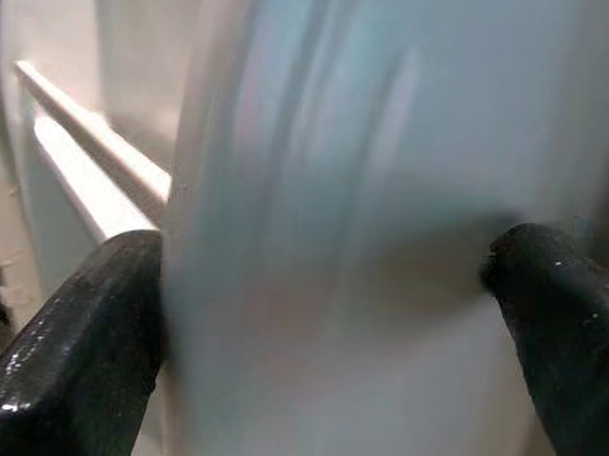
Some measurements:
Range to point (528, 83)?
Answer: approximately 8.7cm
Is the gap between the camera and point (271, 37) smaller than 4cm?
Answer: no
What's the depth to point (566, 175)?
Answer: approximately 9.7cm
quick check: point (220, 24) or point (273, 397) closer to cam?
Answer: point (220, 24)
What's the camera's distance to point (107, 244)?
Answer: approximately 8.8cm
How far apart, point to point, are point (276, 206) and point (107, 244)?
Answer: approximately 3.5cm
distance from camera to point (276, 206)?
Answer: approximately 7.5cm
